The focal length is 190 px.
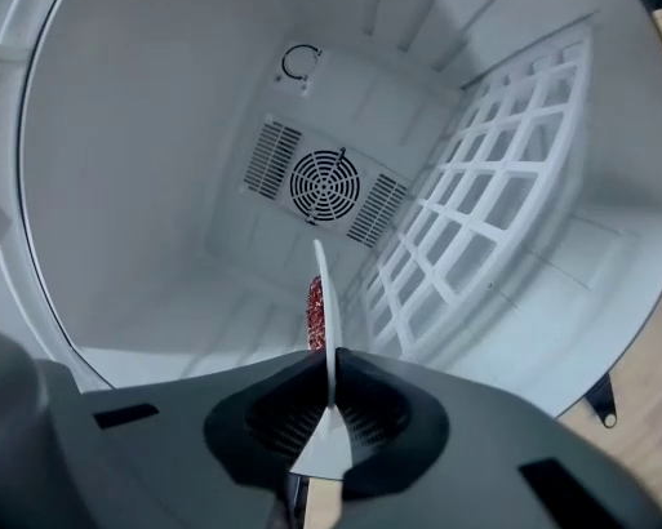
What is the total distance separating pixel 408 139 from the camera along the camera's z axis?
7.24 inches

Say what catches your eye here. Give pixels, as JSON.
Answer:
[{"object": "white plate", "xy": [325, 296]}, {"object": "white wire shelf", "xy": [476, 230]}]

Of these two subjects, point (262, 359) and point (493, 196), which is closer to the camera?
point (493, 196)

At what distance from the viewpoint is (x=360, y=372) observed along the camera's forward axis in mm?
81

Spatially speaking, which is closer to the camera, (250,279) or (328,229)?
(328,229)

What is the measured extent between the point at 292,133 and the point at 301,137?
0.012 m

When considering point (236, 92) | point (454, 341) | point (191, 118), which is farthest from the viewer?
point (454, 341)

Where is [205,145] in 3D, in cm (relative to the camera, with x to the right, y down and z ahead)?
(-13.7, -12.8, 16.9)

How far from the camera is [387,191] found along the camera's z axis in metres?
0.213

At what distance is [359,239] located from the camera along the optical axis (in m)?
0.242

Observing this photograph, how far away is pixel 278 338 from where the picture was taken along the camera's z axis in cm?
23.0

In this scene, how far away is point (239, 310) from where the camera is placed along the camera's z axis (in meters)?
0.235

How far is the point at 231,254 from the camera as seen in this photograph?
264 millimetres

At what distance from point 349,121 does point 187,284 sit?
277 millimetres

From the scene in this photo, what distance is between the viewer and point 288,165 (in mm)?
207

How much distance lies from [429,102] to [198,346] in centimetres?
35.9

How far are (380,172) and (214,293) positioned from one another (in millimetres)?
255

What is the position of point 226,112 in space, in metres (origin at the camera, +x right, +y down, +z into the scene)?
(-0.117, -0.165, 0.165)
